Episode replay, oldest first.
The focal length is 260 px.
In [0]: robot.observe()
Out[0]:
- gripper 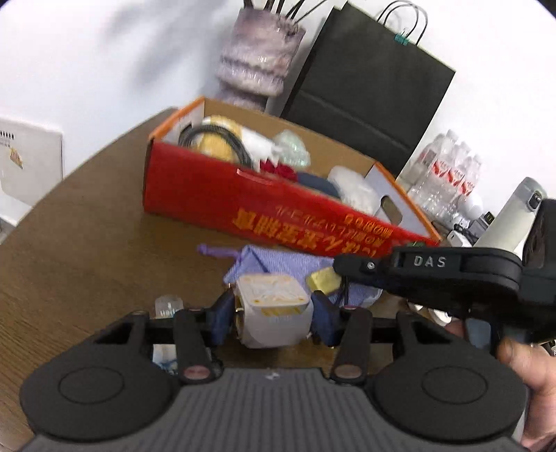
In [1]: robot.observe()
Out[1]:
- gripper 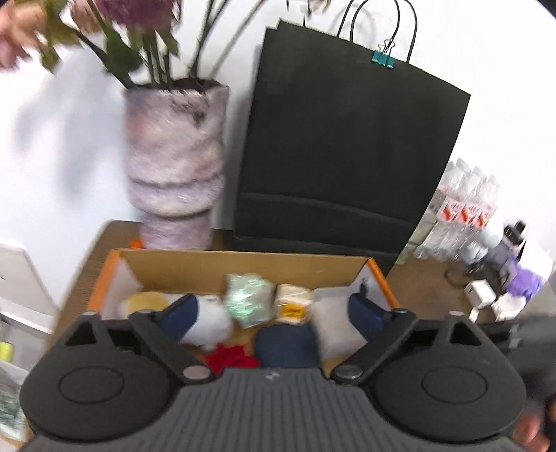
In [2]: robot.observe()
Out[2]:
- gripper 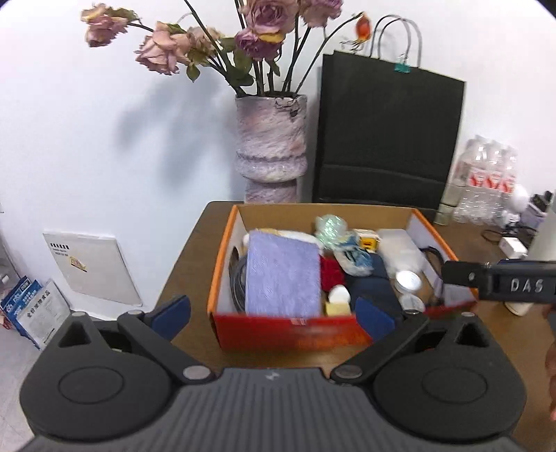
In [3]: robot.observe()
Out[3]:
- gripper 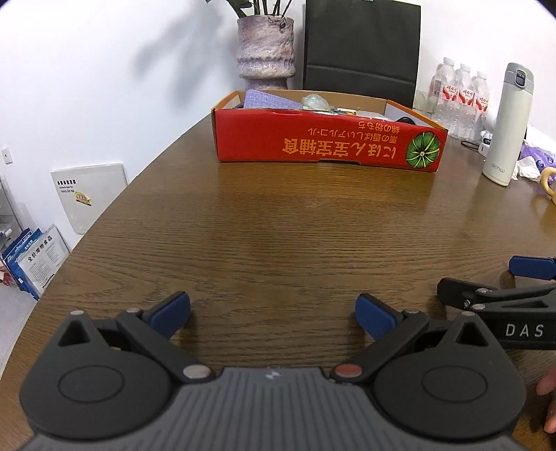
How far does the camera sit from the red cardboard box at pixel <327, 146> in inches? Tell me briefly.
Estimated at 12.1 inches.
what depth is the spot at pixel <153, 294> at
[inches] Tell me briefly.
About 6.2 inches from the camera.
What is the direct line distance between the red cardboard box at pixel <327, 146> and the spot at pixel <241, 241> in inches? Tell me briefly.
Somewhere around 7.1 inches.
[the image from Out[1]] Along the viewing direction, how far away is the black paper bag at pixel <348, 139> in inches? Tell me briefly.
10.6 inches or so.
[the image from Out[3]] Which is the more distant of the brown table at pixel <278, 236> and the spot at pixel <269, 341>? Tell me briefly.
The more distant is the brown table at pixel <278, 236>.
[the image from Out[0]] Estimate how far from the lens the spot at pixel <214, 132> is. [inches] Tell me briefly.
It's about 10.7 inches away.
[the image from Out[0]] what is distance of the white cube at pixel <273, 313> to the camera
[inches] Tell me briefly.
It's 5.0 inches away.
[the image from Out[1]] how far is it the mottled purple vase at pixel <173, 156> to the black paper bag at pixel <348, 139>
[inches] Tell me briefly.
7.4 inches
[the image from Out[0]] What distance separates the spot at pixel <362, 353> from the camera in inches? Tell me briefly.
The depth is 2.7 inches.
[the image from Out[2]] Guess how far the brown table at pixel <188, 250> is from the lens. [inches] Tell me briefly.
I'd say 16.8 inches.
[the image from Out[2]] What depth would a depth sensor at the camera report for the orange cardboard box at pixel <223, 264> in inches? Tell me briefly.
Somewhere near 11.8 inches.
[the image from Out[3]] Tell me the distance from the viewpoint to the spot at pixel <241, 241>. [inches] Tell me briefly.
It's about 8.0 inches away.
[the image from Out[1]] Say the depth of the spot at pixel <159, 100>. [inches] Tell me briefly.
8.0 inches from the camera.
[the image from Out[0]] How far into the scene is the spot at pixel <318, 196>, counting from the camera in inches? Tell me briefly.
8.4 inches from the camera.
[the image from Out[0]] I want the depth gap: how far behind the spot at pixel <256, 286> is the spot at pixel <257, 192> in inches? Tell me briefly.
My estimate is 2.6 inches.
